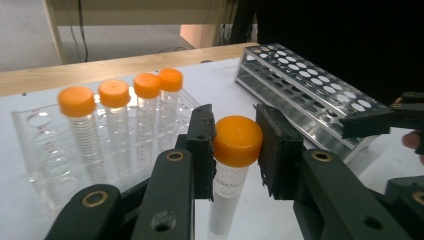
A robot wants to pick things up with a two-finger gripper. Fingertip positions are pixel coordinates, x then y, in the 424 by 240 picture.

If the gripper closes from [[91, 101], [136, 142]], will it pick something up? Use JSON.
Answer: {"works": true}

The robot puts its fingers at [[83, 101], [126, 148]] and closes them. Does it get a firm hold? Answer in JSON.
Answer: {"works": true}

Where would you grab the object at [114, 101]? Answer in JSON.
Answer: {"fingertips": [[55, 111], [94, 158]]}

